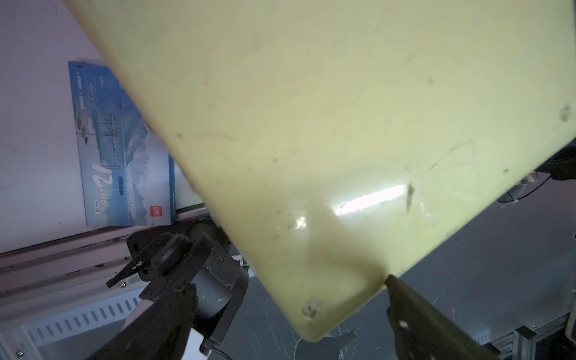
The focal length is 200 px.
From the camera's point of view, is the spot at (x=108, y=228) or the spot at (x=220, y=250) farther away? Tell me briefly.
That's the spot at (x=108, y=228).

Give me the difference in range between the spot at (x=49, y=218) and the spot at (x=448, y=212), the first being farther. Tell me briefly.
Approximately 6.2 inches.

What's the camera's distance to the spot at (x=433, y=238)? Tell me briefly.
It's roughly 3.9 inches from the lens.

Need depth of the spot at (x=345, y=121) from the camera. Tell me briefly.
That's 3.0 inches.

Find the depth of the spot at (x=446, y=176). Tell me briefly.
Maybe 3.7 inches.

